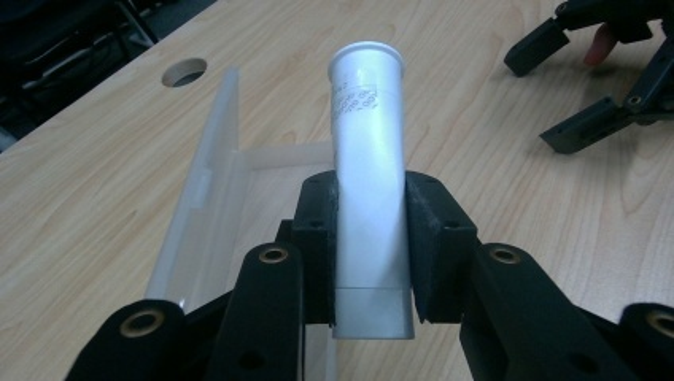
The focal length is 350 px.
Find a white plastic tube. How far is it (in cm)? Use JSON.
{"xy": [372, 299], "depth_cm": 8.8}
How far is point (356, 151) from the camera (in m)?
0.10
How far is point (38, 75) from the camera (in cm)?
149.9
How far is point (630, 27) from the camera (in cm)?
23.0
